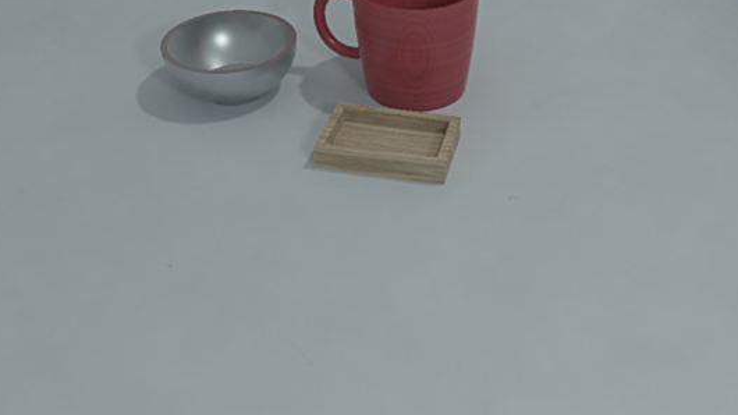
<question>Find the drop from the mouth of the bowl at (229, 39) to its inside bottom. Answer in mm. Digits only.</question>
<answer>37</answer>
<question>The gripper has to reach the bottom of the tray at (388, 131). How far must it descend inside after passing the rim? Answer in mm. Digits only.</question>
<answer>12</answer>
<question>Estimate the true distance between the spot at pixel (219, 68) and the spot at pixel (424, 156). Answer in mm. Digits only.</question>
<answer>219</answer>
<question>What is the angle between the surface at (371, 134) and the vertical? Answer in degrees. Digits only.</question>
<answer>90</answer>
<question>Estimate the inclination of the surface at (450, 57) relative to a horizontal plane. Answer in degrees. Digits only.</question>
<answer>84</answer>
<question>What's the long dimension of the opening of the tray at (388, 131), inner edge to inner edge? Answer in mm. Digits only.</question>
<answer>81</answer>
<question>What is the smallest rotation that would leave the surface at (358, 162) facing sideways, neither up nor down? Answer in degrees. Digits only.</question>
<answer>0</answer>
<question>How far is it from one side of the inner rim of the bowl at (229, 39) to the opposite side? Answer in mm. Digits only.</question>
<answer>94</answer>
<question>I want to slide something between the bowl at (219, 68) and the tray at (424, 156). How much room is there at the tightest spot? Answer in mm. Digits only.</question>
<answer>52</answer>
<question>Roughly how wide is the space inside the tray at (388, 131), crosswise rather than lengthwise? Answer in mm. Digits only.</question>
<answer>48</answer>
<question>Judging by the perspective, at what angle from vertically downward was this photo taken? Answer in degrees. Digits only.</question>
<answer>51</answer>
